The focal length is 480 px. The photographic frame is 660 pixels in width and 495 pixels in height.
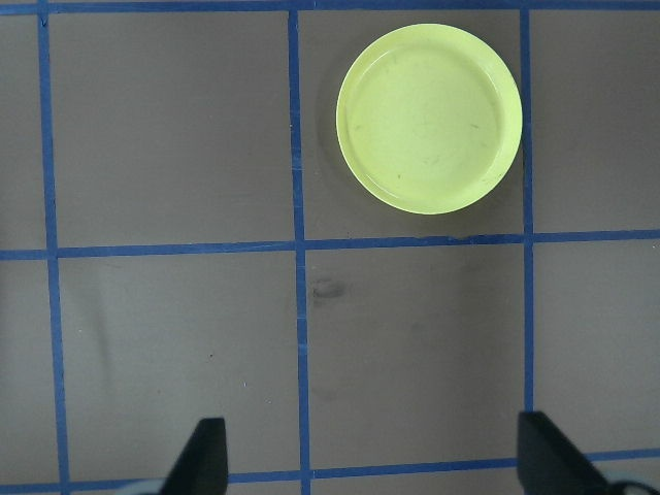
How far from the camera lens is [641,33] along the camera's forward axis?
495 mm

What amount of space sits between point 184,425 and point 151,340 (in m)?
0.094

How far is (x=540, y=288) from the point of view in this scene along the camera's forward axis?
503mm

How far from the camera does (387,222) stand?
49.0 centimetres

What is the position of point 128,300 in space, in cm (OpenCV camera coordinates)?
(-20.7, 5.4, 47.9)

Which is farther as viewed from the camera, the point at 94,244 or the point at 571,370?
the point at 571,370

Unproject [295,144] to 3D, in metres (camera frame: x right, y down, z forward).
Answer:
(-0.039, -0.103, 0.480)

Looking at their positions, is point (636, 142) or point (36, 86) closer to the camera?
point (36, 86)

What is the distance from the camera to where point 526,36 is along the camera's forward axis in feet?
1.601

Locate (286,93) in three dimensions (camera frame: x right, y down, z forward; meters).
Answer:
(-0.048, -0.154, 0.477)

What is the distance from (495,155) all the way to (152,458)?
470mm

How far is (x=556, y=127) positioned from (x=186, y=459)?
1.621ft

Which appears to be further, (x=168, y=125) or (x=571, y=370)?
(x=571, y=370)

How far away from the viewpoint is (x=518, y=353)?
1.659 feet

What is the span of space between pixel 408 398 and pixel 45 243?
15.76 inches

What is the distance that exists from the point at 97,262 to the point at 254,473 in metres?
0.270

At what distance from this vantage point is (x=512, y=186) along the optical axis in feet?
1.625

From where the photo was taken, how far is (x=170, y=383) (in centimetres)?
48.7

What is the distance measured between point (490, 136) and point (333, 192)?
170 millimetres

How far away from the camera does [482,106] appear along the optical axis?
48.5cm

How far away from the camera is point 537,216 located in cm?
49.9
